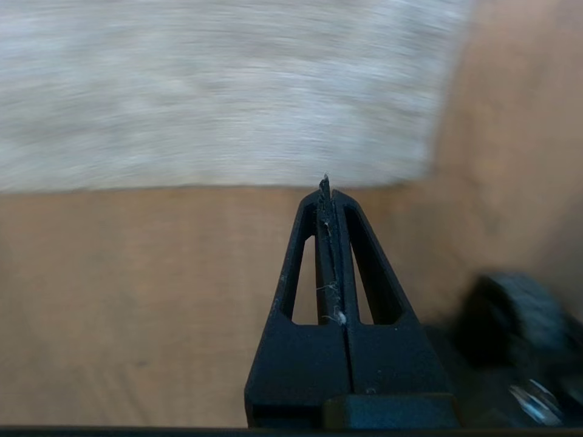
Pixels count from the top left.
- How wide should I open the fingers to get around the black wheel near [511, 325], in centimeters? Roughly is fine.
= 15
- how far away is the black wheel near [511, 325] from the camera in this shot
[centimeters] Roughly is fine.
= 48
